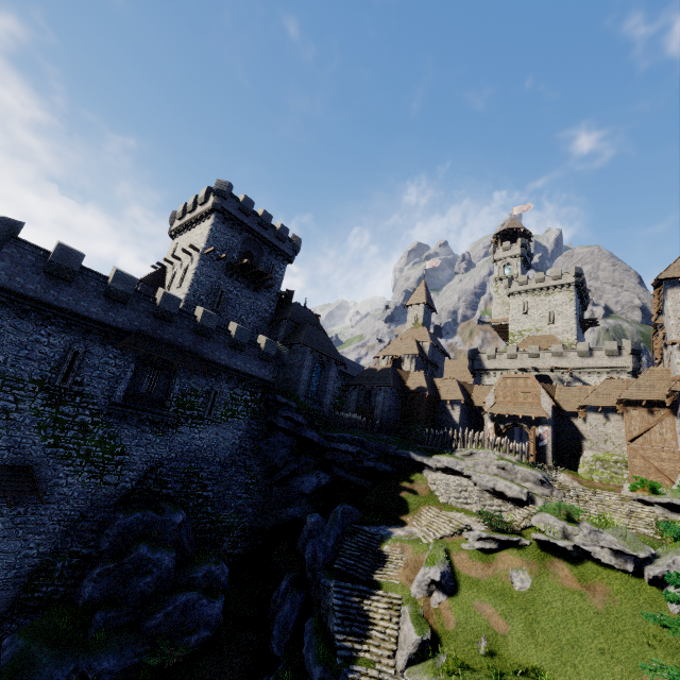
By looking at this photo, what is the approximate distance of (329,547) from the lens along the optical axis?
75.8ft

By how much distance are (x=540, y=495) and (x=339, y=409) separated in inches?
1323

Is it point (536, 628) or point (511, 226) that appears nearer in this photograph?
point (536, 628)

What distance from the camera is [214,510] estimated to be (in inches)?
985

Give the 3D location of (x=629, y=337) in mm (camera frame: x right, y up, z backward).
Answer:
(66741, 612, -78375)

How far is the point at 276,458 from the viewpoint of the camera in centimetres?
2891

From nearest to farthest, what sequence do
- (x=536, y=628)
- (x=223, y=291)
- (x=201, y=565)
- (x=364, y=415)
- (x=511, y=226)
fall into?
1. (x=536, y=628)
2. (x=201, y=565)
3. (x=223, y=291)
4. (x=364, y=415)
5. (x=511, y=226)

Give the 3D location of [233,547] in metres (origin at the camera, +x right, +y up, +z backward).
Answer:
(-7.98, -15.53, -25.42)

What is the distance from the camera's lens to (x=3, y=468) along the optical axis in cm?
1738

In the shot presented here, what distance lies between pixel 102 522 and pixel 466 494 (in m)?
25.8

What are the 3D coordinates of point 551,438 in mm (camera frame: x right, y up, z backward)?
(20573, -9539, -33000)

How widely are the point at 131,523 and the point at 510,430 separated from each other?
40933 millimetres

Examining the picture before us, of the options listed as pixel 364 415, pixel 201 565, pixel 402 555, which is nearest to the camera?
pixel 201 565

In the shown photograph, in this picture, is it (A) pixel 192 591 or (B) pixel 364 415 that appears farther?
(B) pixel 364 415

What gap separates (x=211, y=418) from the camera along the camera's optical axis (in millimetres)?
26000

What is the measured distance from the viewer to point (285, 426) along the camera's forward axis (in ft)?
97.5

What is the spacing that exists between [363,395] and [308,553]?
20579 mm

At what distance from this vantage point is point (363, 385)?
41.6m

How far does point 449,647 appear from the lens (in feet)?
53.0

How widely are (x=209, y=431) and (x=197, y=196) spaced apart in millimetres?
25931

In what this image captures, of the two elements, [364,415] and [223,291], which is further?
[364,415]

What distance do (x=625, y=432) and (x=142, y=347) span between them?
36.8m

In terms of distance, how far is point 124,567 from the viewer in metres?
18.2
